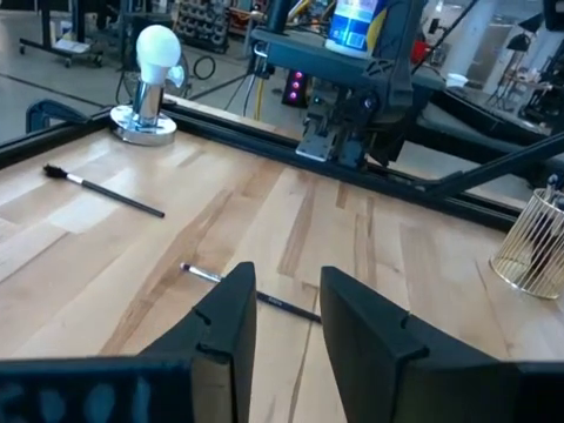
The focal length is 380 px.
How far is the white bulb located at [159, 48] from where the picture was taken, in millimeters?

about 503mm

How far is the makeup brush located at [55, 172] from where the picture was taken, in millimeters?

about 419mm

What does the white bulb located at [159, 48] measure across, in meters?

about 0.058m

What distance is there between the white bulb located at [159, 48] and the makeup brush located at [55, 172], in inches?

about 8.4in

